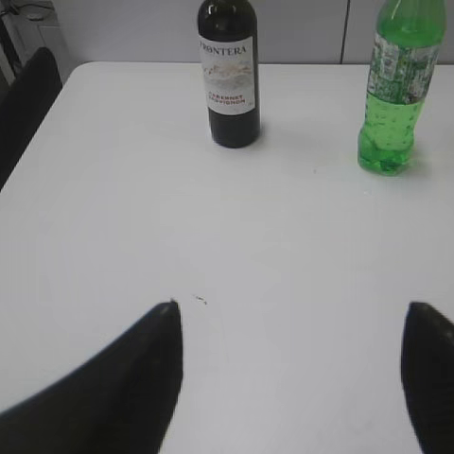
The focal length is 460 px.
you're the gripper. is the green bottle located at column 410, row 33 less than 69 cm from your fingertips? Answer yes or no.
yes
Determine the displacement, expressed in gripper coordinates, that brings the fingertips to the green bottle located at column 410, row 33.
right by 10.5 cm, then up by 7.7 cm, then forward by 33.0 cm
